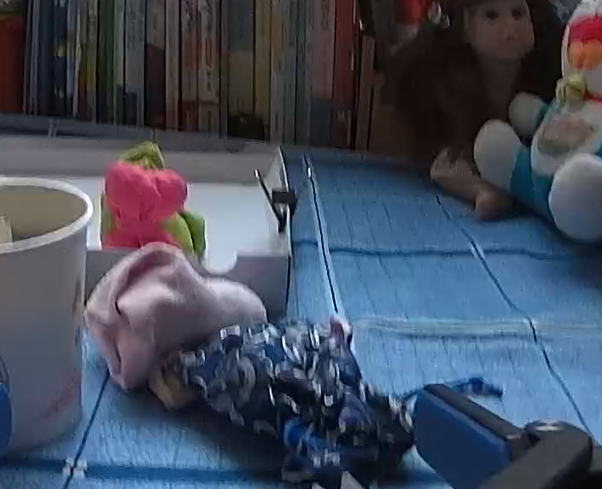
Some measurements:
Where along the depth axis is the spot at column 552, row 350, counting from the camera?
A) 32cm
B) 61cm
A) 32cm
Where along the depth axis is the spot at column 495, row 236, counting from the camera?
A) 73cm
B) 29cm
C) 115cm
D) 46cm
D) 46cm
Where along the depth axis is the spot at column 358, row 191, counting from the camera?
A) 110cm
B) 220cm
C) 55cm
C) 55cm
Where along the depth axis is the spot at column 324, row 61, counting from the camera?
A) 44cm
B) 28cm
C) 104cm
D) 68cm
D) 68cm
Where along the depth axis is the spot at column 406, row 466, counting from the camera?
A) 24cm
B) 47cm
A) 24cm
Where along the depth axis is the spot at column 35, row 391, counting from the camera?
A) 22cm
B) 95cm
C) 45cm
A) 22cm
